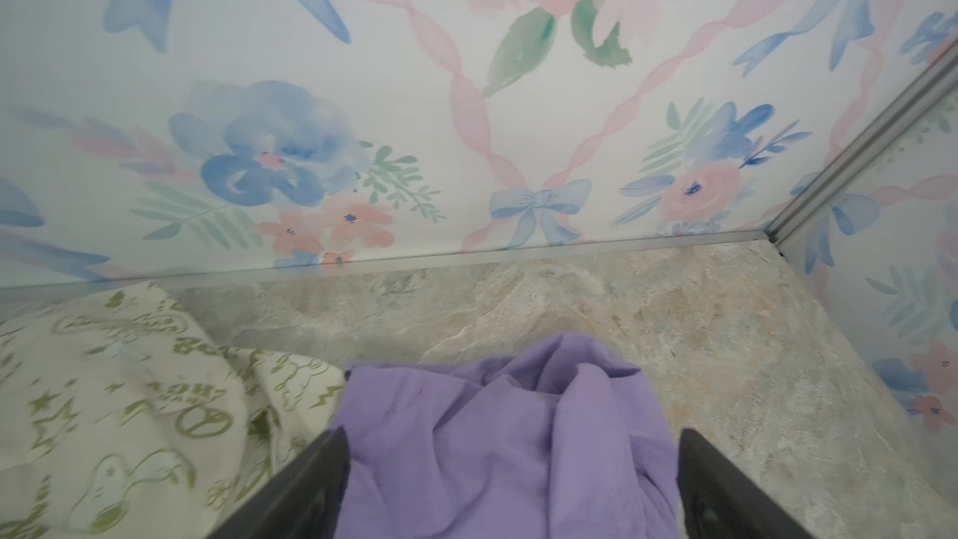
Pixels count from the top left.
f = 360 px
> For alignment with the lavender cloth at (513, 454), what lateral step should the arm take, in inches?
right 0.2
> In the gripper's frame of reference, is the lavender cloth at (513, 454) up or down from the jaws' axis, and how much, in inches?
down 7.9
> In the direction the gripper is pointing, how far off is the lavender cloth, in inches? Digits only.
5.4
